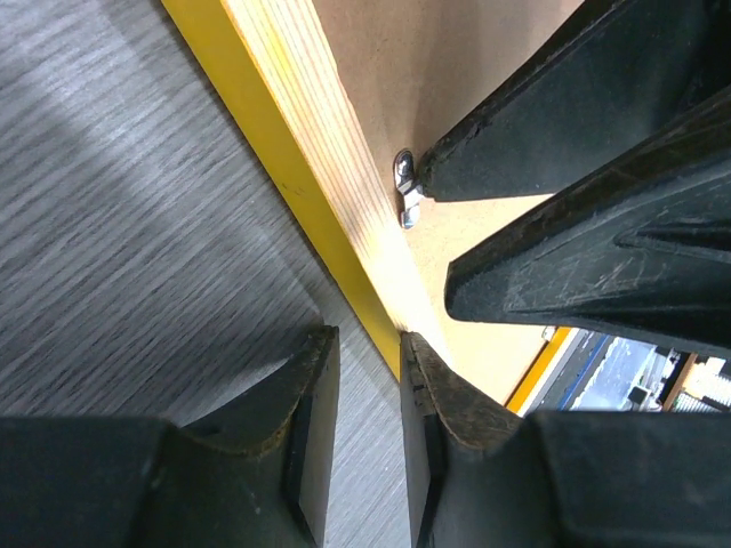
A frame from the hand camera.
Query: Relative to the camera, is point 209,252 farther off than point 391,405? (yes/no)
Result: no
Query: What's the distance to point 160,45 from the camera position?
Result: approximately 8.5 centimeters
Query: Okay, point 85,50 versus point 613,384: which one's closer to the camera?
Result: point 85,50
